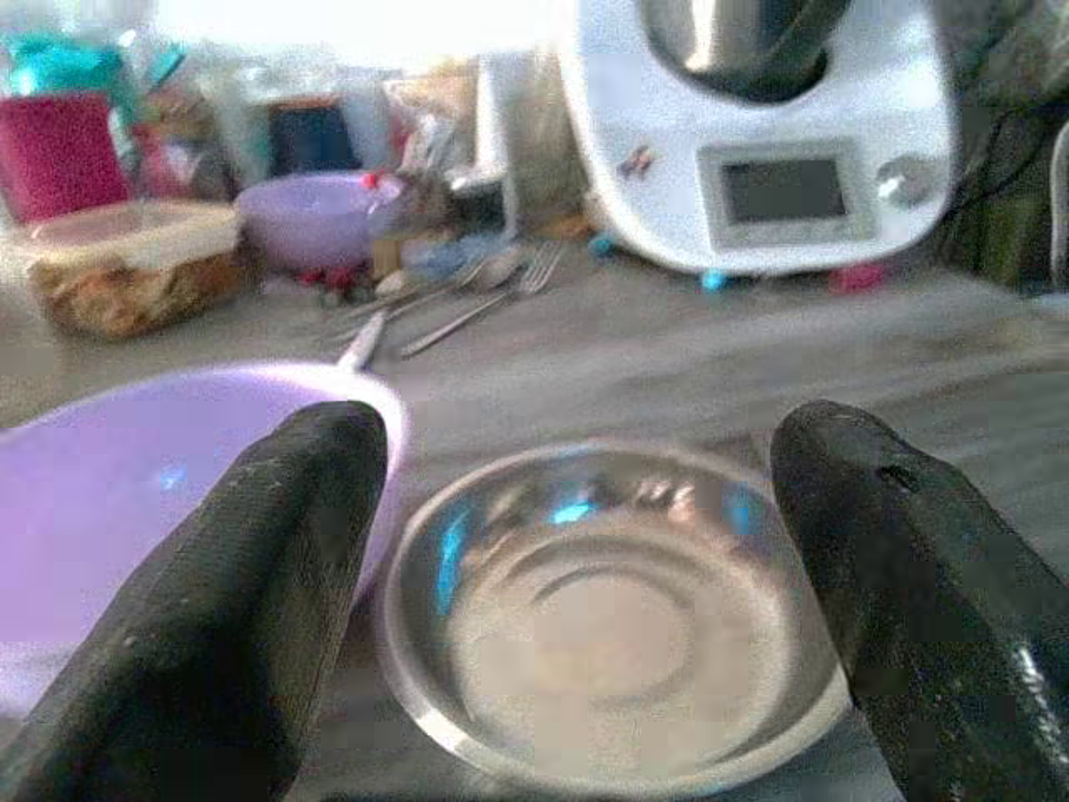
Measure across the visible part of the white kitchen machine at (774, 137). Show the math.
True span ~ 28.4 cm
Endpoints: (578, 137), (954, 137)
Span in pixels = 954 - 578 = 376 px
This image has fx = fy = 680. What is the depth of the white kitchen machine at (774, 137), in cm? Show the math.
Depth = focal length * true span / span in pixels = 680 * 28.4 / 376 = 51.4 cm
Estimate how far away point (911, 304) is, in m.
0.460
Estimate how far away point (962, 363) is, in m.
0.377
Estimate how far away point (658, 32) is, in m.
0.540
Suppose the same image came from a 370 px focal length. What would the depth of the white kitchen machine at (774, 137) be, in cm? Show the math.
Depth = focal length * true span / span in pixels = 370 * 28.4 / 376 = 27.9 cm
